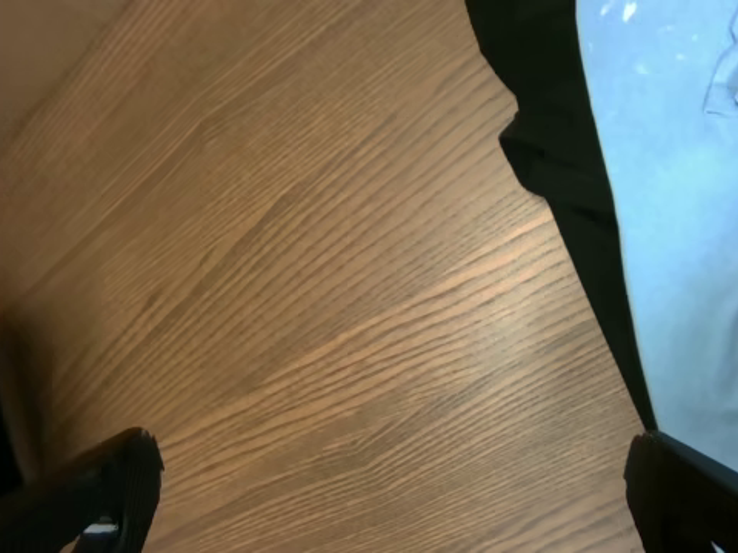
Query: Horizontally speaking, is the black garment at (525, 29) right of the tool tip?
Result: yep
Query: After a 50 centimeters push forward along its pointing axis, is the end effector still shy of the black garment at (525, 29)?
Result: nope
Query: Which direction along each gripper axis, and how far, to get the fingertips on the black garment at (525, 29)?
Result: 8.1 centimeters right; 8.1 centimeters up; 27.3 centimeters forward
